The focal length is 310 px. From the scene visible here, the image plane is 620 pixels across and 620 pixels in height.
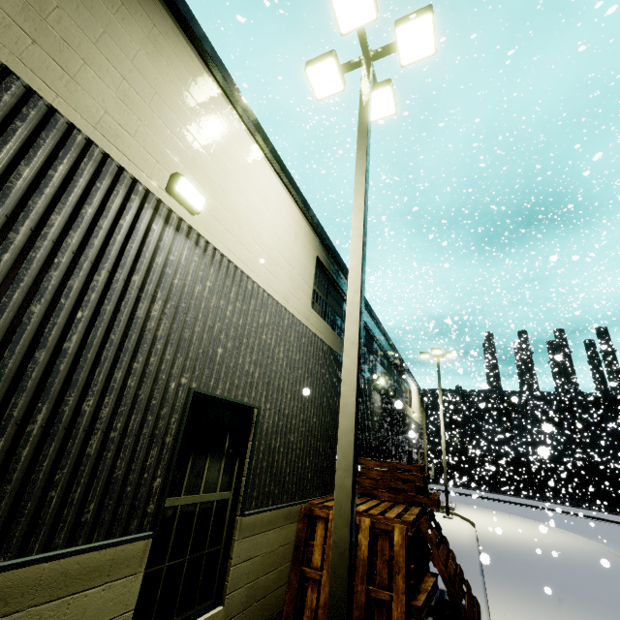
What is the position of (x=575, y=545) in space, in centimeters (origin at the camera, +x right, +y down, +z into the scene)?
(1154, 1024, 1345)

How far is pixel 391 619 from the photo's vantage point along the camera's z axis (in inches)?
196

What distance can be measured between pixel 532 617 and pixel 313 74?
467 inches

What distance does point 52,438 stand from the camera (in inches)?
99.3

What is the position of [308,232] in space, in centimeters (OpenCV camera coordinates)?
(-4, -187, 752)

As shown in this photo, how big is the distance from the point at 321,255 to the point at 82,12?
19.3 ft

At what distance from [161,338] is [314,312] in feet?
14.2

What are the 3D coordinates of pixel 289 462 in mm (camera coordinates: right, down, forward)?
(-391, 2867, 5824)

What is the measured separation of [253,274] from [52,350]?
309cm

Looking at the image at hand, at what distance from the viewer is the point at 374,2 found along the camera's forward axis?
5.21 meters

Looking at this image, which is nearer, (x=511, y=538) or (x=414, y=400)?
(x=511, y=538)

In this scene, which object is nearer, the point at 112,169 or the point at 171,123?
the point at 112,169

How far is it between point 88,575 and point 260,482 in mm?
2591

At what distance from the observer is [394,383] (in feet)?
54.4

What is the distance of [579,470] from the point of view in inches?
1870

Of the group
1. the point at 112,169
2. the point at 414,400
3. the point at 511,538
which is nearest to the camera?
the point at 112,169

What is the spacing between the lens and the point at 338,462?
3.13 meters

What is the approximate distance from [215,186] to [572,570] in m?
14.9

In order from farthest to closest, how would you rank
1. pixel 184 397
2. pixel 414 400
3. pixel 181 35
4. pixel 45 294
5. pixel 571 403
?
pixel 571 403 → pixel 414 400 → pixel 181 35 → pixel 184 397 → pixel 45 294

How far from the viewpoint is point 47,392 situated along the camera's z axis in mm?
2518

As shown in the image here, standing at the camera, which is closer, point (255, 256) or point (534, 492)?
point (255, 256)

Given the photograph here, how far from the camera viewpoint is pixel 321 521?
232 inches

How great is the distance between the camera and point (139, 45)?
3.58 metres
